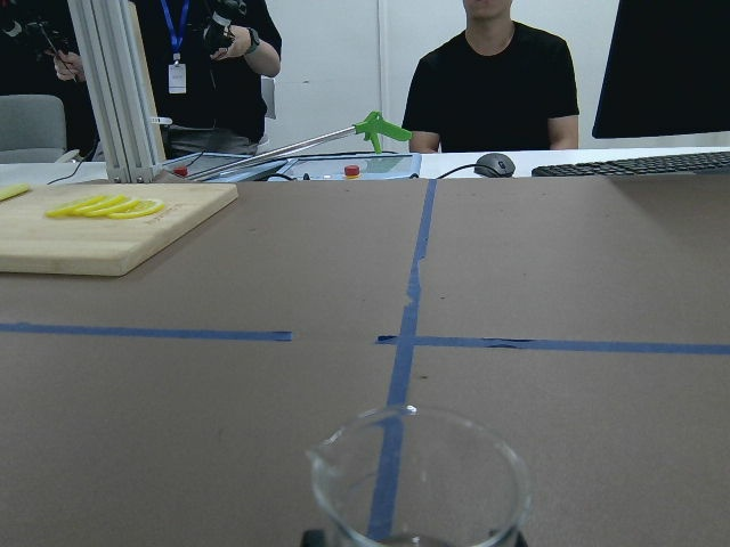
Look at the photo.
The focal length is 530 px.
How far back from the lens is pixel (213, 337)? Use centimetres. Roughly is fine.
Approximately 33 cm.
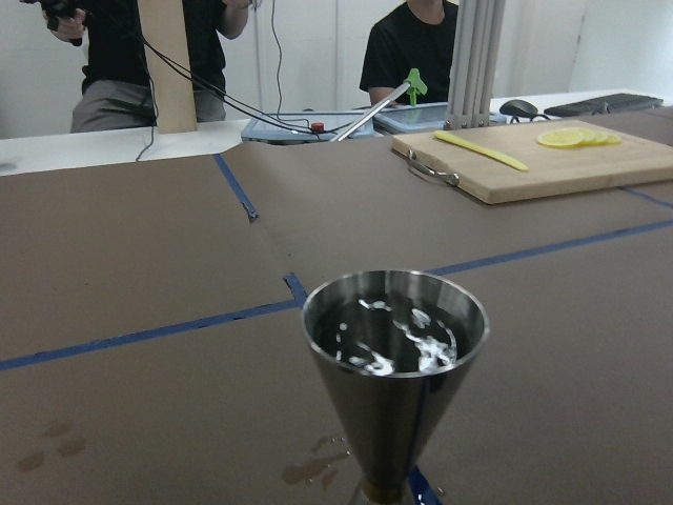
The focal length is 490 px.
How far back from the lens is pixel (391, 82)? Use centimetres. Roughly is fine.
Approximately 174 cm.
